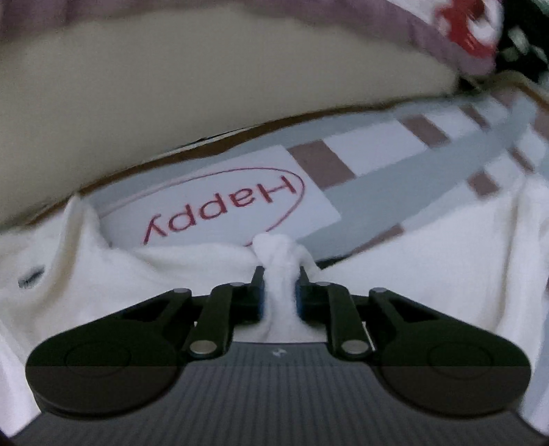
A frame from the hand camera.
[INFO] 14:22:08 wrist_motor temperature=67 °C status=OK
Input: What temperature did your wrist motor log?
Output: 67 °C
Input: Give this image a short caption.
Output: Gripper at a white fabric fold
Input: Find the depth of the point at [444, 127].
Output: Approx. 336 millimeters
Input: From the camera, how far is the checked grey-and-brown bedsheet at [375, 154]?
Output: Approx. 277 millimeters
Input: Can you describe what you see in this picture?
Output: Two black gripper fingers are at a bunched fold of white fabric, with a grey and brown checked cloth bearing upside-down red lettering and a beige surface with a purple edge behind it.
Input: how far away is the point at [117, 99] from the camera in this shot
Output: Approx. 174 millimeters
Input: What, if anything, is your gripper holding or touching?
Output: It appears to be pinching a fold of white fabric.
